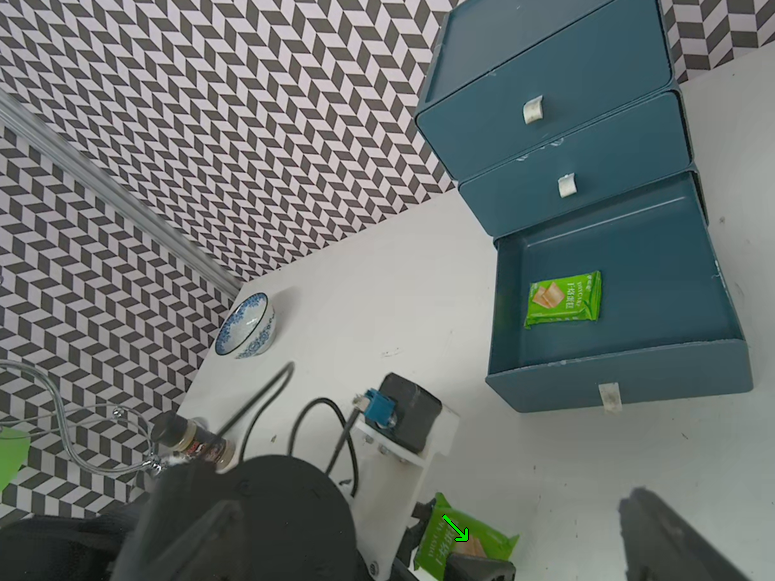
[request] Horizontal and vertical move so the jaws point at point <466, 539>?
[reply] Right: 1.6 inches / down: 7.7 inches
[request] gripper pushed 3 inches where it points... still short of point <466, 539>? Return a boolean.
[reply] True
